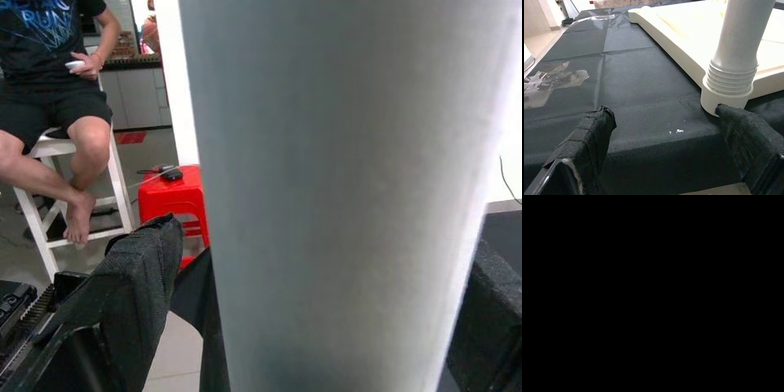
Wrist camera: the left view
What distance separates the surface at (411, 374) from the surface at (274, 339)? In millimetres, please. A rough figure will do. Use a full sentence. The segment joining the surface at (411, 374) and the surface at (274, 339) has a length of 32 millimetres.
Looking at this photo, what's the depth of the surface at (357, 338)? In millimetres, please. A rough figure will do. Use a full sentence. The surface at (357, 338) appears at a camera distance of 62 millimetres.
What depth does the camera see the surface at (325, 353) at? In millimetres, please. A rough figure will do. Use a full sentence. The surface at (325, 353) appears at a camera distance of 63 millimetres.
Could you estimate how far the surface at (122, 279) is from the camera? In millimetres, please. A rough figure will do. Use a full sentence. The distance between the lens and the surface at (122, 279) is 68 millimetres.
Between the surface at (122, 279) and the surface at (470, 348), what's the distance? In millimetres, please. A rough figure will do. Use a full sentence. A string stretched from the surface at (122, 279) to the surface at (470, 348) would measure 74 millimetres.
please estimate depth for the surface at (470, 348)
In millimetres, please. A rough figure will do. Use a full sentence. The range from the camera to the surface at (470, 348) is 69 millimetres.
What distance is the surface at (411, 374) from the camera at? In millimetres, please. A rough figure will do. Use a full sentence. The distance between the camera and the surface at (411, 374) comes out to 71 millimetres.
